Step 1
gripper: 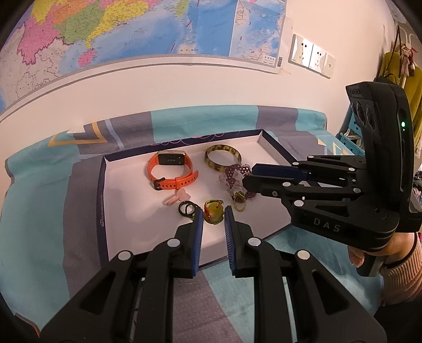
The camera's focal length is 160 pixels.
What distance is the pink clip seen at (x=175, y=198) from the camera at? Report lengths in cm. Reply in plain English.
The photo places the pink clip seen at (x=175, y=198) at a depth of 20.2 cm.
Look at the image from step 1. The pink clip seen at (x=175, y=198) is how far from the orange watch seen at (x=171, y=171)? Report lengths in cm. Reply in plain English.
The estimated distance from the pink clip seen at (x=175, y=198) to the orange watch seen at (x=171, y=171) is 5.0 cm.
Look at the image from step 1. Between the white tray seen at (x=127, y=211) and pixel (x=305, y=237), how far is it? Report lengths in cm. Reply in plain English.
The direct distance between pixel (x=305, y=237) and the white tray seen at (x=127, y=211) works out to 23.7 cm.
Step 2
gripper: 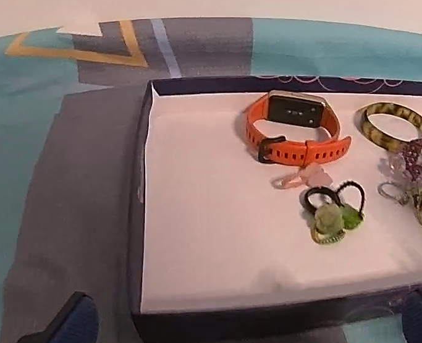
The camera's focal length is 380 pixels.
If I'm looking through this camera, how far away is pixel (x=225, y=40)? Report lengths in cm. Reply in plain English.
The photo places pixel (x=225, y=40) at a depth of 33.7 cm.
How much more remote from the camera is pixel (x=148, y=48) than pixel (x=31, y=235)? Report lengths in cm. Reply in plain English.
Measured from the camera, pixel (x=148, y=48) sits behind pixel (x=31, y=235) by 14.0 cm.
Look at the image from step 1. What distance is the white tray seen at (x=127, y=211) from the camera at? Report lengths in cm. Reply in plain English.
The depth of the white tray seen at (x=127, y=211) is 17.9 cm.
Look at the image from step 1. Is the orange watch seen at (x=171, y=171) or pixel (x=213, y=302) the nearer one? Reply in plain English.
Checking the orange watch seen at (x=171, y=171) against pixel (x=213, y=302), the one with less depth is pixel (x=213, y=302).
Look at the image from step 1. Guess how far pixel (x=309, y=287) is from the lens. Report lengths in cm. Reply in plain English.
The camera's distance to pixel (x=309, y=287) comes out to 4.3 cm.
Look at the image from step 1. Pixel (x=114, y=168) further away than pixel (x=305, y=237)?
Yes.
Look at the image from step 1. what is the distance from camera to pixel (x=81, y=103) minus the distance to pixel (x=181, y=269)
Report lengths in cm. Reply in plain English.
Along the optical axis, pixel (x=81, y=103) is offset behind pixel (x=181, y=269) by 14.6 cm.
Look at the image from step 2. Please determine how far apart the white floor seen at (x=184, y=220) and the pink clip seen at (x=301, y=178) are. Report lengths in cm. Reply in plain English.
The pink clip seen at (x=301, y=178) lies at a distance from the white floor seen at (x=184, y=220) of about 7.8 cm.
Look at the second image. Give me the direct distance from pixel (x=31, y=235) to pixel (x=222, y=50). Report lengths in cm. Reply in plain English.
The real-world distance between pixel (x=31, y=235) and pixel (x=222, y=50) is approximately 23.5 cm.
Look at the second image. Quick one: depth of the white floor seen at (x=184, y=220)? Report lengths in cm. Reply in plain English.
In camera coordinates, the white floor seen at (x=184, y=220) has a depth of 20.8 cm.
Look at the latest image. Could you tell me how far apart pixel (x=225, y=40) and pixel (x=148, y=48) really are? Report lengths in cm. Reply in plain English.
The distance from pixel (x=225, y=40) to pixel (x=148, y=48) is 7.2 cm.
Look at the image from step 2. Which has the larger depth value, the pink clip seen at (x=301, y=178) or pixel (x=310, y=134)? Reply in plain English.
Of the pair the pink clip seen at (x=301, y=178) and pixel (x=310, y=134), the one farther out is pixel (x=310, y=134).
